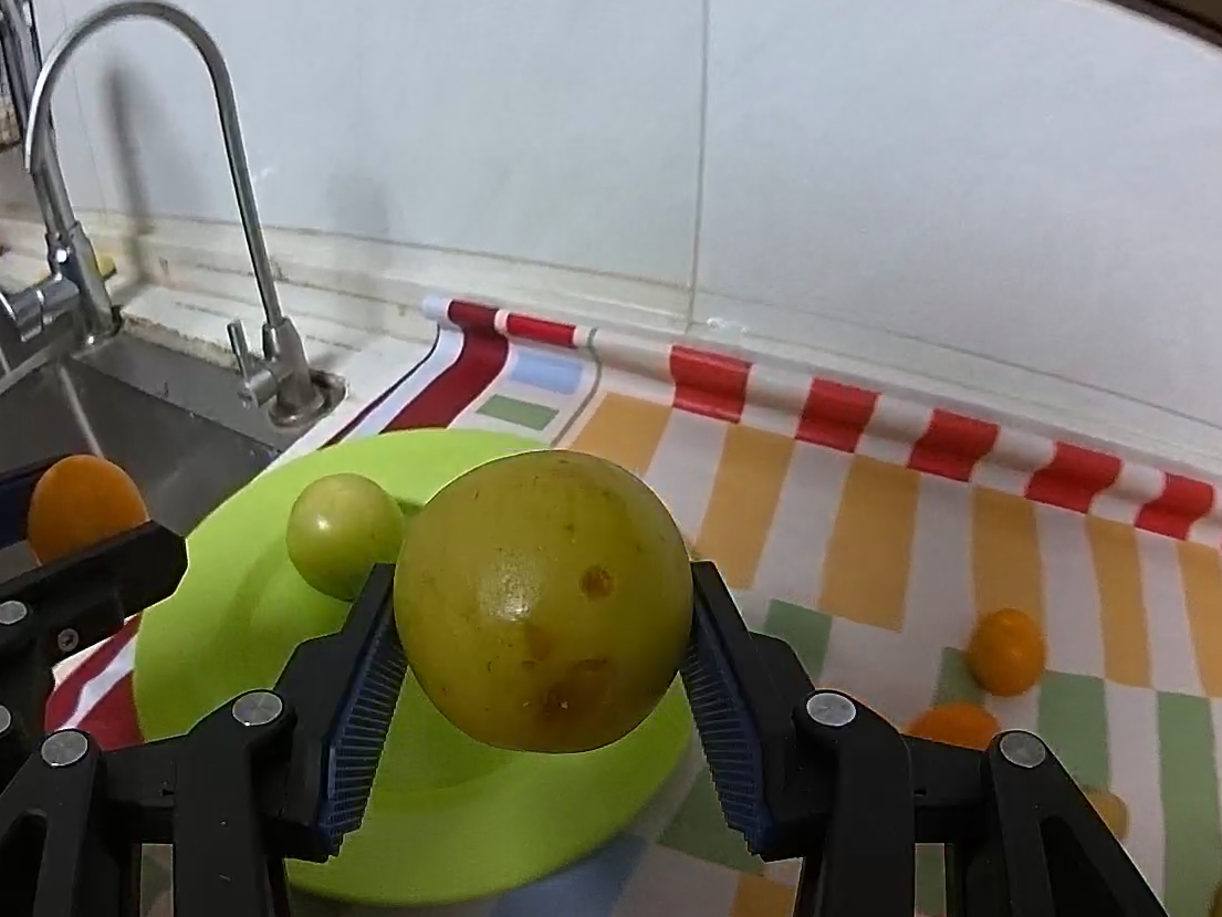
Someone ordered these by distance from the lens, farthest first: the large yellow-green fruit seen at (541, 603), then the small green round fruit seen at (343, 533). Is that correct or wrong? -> wrong
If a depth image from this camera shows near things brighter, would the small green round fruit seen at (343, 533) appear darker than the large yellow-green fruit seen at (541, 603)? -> yes
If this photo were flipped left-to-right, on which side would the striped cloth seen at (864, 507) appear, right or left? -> left
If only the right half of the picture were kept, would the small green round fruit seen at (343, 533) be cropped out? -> yes
